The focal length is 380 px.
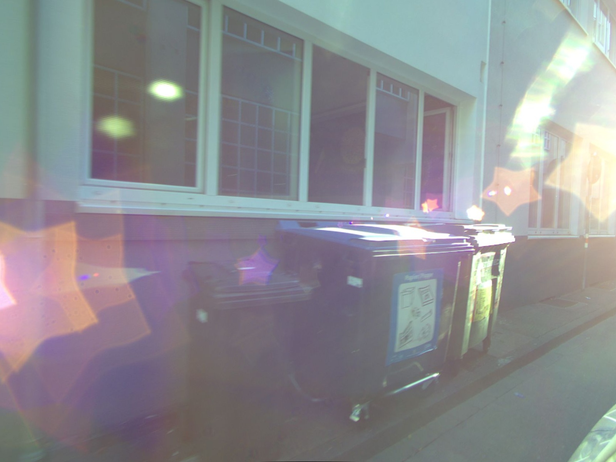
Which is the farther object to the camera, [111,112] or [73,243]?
[111,112]

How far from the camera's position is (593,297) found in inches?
293

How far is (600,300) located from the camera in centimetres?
724

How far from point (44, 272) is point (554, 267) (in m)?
7.98

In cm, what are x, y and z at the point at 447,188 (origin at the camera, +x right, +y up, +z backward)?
(199, 58, -543)

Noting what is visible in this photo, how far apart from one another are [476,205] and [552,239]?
292 cm

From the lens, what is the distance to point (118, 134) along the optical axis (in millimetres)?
2519

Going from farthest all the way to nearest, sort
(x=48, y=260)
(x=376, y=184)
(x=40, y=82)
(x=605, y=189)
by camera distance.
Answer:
1. (x=605, y=189)
2. (x=376, y=184)
3. (x=48, y=260)
4. (x=40, y=82)

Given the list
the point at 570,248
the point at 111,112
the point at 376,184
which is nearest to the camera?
the point at 111,112

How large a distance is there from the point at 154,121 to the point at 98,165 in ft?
1.57

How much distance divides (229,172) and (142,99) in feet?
2.63

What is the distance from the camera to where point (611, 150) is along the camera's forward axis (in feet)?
31.3

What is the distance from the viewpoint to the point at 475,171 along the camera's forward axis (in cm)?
519

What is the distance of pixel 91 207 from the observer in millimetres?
2197

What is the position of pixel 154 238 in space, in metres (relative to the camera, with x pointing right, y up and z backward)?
(-0.98, -0.04, -2.44)

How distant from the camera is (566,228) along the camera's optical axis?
7.94 m

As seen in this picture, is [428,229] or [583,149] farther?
[583,149]

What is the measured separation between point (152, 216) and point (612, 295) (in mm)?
9070

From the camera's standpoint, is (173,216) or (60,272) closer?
(60,272)

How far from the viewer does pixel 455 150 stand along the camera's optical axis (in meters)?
5.33

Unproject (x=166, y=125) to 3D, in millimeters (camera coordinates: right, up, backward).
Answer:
(-1023, 738, -2766)

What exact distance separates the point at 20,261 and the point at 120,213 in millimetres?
536

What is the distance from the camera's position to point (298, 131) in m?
3.58
